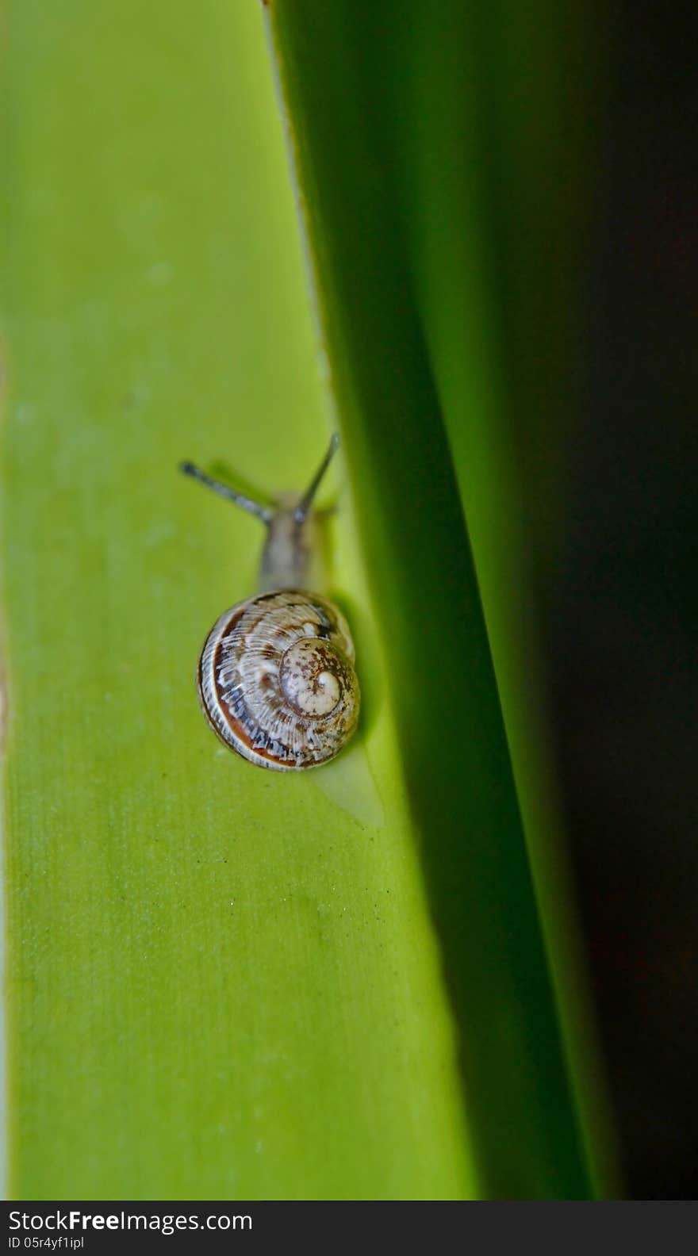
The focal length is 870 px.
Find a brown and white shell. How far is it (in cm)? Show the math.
Location: (280, 679)
Edge pixels: (267, 593), (294, 770)
Size in the image = √((294 − 267)² + (770 − 593)²) = 179 px
Actual size ≈ 1.2 cm
Depth = focal length × actual size / size in the image = 870 × 1.2 / 179 = 5.8 cm
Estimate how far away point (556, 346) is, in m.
0.074
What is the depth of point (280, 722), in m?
0.060
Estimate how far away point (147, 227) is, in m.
0.068
